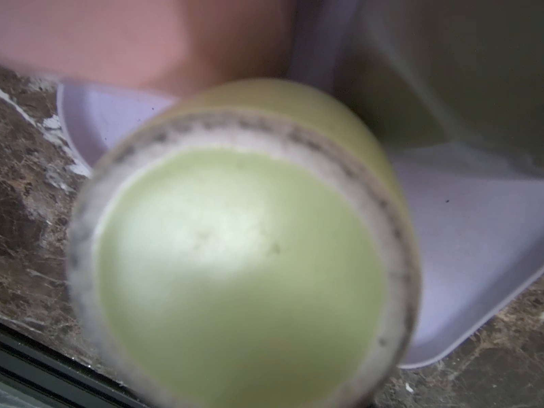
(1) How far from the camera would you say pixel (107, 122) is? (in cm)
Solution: 14.3
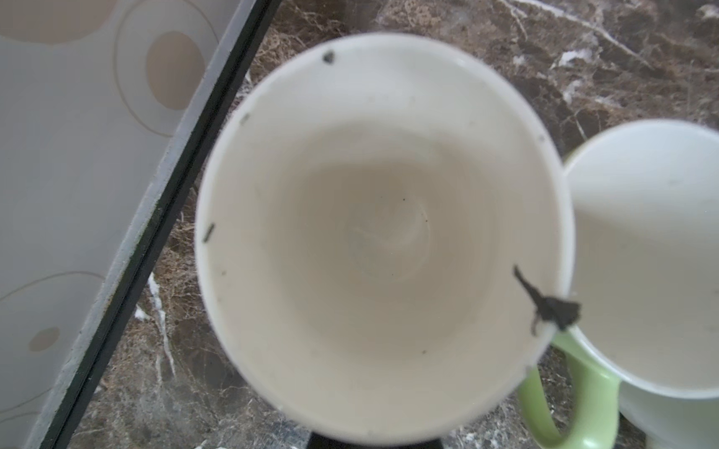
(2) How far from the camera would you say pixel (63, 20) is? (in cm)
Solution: 17.1
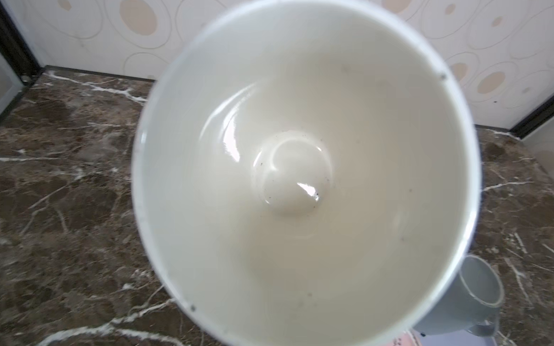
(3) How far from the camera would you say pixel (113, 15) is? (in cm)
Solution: 41.8
